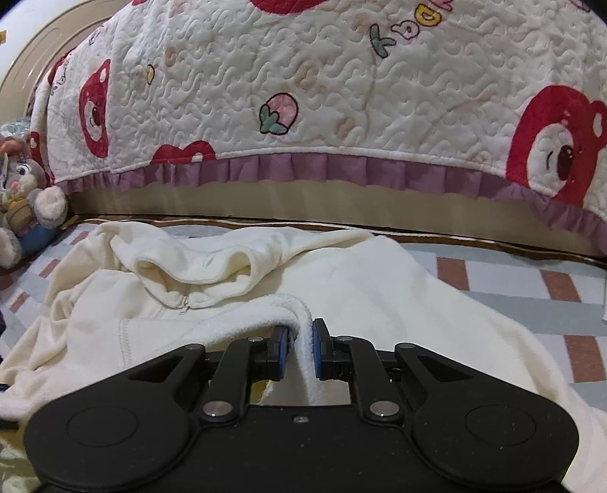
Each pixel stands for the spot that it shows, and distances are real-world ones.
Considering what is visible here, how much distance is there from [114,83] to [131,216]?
0.359 meters

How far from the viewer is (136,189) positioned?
0.603 metres

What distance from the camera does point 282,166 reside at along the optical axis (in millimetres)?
441

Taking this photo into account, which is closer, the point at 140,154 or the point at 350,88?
the point at 350,88

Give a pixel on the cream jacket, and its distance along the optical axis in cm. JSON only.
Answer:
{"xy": [235, 266], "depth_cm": 34.5}

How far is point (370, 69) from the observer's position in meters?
0.307

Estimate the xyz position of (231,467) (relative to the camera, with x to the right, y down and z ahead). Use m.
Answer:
(-0.012, 0.037, 0.041)

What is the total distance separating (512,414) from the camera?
0.149 feet

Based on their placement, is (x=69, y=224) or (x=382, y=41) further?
(x=69, y=224)

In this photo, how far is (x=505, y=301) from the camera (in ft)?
0.986

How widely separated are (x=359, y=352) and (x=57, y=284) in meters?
0.507

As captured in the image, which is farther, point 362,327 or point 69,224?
point 69,224

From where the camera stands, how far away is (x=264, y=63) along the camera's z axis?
345mm

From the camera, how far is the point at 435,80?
284 millimetres

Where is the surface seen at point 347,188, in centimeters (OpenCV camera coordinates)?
(7.5, -12.0, 43.5)

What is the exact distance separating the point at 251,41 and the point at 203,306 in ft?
1.297

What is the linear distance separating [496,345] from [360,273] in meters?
0.186

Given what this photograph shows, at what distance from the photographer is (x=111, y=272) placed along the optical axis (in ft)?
1.268

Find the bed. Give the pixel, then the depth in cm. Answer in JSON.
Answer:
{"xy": [531, 300], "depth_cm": 29.0}

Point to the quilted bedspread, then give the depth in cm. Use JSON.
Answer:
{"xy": [342, 95], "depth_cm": 34.3}
